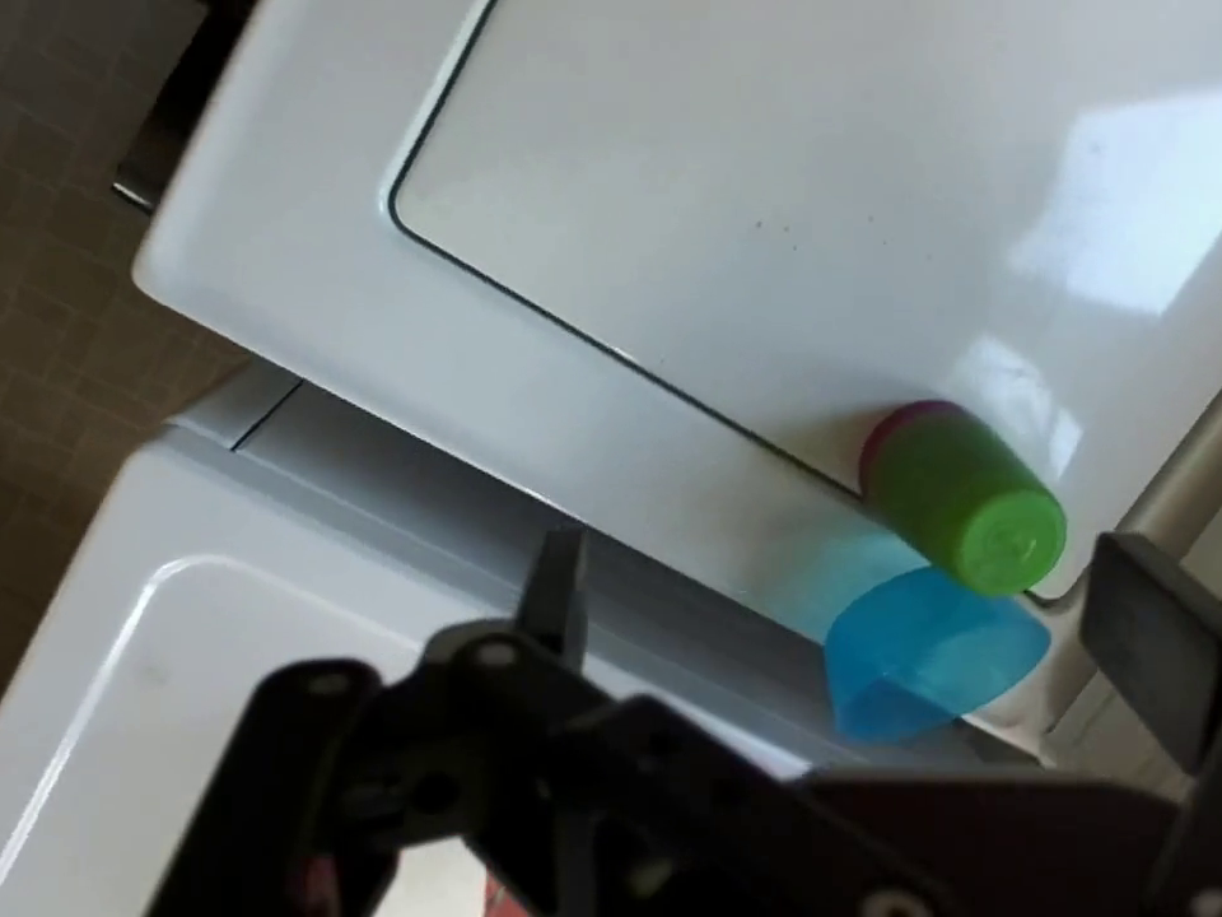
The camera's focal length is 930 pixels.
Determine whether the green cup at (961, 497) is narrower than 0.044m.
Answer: No
